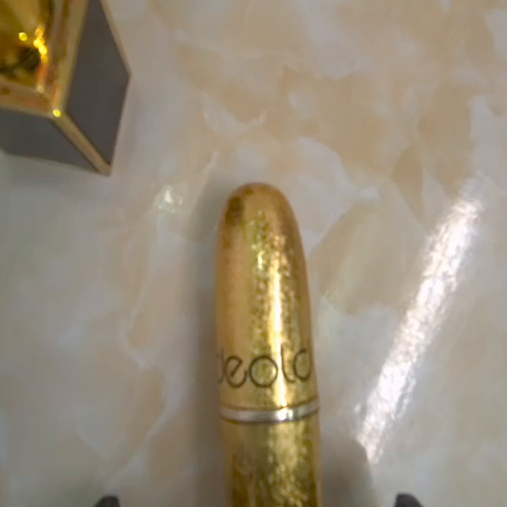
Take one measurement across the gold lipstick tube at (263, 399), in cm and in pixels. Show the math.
Physical size ~ 1.8 cm
Edge pixels: (220, 402), (317, 397)
Size in pixels = sqrt((317 - 220)**2 + (402 - 397)**2) = 97 px
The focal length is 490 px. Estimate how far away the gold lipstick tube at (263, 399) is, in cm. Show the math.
Depth = focal length * physical size / size in pixels = 490 * 1.8 / 97 = 9.1 cm
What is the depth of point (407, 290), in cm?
11.2
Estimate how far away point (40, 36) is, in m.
0.07
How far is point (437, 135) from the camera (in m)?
0.12
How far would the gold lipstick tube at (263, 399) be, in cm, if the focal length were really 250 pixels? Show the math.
Depth = focal length * physical size / size in pixels = 250 * 1.8 / 97 = 4.6 cm
